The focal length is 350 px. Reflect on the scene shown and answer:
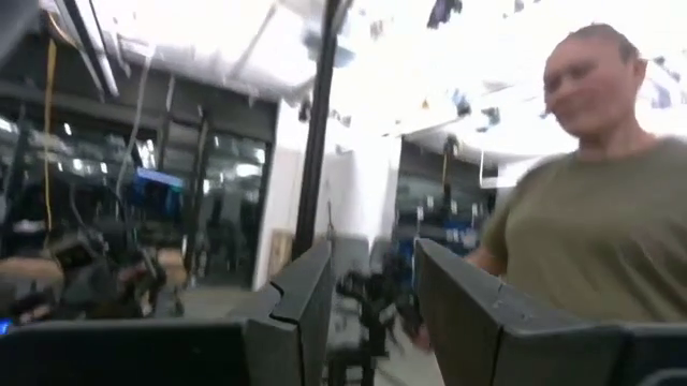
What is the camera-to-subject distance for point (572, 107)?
625 millimetres

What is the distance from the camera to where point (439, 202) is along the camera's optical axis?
17.879 feet

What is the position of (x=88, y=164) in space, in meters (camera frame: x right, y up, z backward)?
(-3.062, 0.380, -4.100)

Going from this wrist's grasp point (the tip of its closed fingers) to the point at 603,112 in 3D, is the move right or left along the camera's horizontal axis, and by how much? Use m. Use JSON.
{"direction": "right", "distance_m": 0.439}

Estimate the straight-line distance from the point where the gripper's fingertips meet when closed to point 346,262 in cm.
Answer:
327.5

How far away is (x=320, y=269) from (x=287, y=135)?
18.027 feet

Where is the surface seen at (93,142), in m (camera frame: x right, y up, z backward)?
(-3.032, 0.656, -4.147)

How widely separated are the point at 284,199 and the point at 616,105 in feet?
16.289

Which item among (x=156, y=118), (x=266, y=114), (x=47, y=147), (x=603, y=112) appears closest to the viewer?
(x=603, y=112)

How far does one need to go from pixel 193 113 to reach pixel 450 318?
17.389ft

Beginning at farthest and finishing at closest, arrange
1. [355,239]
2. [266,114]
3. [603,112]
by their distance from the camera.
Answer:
[266,114], [355,239], [603,112]

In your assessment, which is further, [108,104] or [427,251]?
[108,104]

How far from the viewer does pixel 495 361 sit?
62 millimetres

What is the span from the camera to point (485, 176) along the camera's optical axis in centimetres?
570.3

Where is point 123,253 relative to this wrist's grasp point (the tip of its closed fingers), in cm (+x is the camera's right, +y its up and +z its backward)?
(-43.8, -9.1, -55.6)

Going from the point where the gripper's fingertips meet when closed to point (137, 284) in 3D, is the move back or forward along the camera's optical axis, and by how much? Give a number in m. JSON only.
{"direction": "forward", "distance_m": 0.556}

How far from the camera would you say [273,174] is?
5.324 m

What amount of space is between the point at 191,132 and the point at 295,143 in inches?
59.11

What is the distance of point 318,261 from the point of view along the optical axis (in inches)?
3.47

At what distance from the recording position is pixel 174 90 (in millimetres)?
4712

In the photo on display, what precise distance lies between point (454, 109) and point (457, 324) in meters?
3.470

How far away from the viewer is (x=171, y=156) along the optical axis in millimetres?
4626

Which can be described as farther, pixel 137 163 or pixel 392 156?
pixel 392 156

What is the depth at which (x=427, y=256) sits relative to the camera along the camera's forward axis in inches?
3.65

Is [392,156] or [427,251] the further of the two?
[392,156]

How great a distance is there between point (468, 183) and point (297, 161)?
2.766 meters

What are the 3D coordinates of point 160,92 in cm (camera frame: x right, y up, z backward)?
(-245.6, 137.7, -457.9)
